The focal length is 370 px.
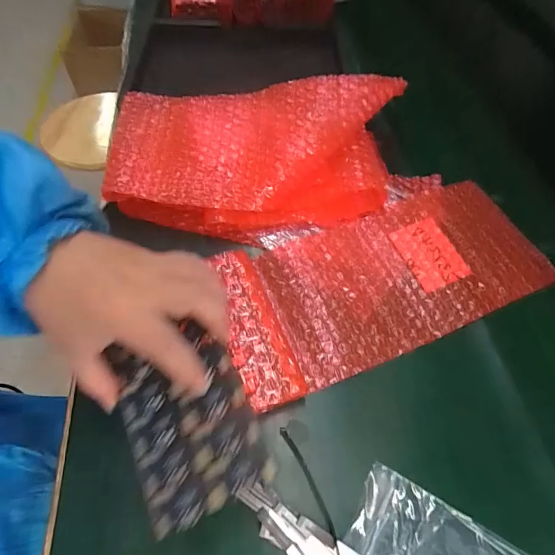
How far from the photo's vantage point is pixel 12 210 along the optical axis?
20.8 cm

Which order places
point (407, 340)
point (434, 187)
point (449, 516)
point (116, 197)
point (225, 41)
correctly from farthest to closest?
1. point (225, 41)
2. point (434, 187)
3. point (116, 197)
4. point (407, 340)
5. point (449, 516)

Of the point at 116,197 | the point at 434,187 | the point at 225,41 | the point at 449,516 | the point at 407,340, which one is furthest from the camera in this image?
the point at 225,41

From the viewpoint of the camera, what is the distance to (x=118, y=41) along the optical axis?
4.282 feet

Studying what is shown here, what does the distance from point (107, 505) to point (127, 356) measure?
0.099 metres

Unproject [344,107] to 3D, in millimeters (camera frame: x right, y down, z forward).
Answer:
(67, -169, 374)

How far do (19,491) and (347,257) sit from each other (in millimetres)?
309

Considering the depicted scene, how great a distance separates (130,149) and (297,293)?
0.230 metres

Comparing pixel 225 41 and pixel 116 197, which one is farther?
pixel 225 41

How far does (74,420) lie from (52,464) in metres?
0.054

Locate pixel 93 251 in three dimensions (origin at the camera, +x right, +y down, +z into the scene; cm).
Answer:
(-11.2, -1.6, 22.9)

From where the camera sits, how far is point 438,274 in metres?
0.354

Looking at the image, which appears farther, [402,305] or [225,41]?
[225,41]

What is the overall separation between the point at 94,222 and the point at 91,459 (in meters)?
0.163

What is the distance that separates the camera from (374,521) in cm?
25.1

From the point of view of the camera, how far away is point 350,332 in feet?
1.067

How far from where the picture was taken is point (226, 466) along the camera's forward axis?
219mm

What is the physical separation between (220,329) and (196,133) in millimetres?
250

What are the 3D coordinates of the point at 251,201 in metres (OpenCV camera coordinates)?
(-0.026, -0.075, 0.368)

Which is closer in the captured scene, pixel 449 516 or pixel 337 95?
pixel 449 516

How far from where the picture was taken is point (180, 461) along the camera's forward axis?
0.736ft

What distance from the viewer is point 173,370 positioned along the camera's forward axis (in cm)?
21.2

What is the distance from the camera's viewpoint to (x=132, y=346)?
214 millimetres
